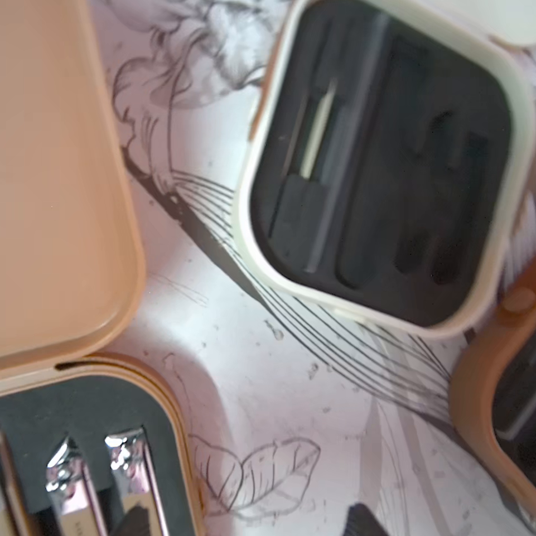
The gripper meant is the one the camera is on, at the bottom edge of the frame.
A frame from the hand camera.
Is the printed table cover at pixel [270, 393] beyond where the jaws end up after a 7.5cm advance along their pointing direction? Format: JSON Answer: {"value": false}
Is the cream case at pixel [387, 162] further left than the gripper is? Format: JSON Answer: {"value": false}
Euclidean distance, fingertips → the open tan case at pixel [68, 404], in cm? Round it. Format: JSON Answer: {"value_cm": 7}
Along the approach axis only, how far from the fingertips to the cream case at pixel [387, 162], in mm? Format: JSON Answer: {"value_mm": 87}
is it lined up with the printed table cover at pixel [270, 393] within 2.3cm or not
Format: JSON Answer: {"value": true}
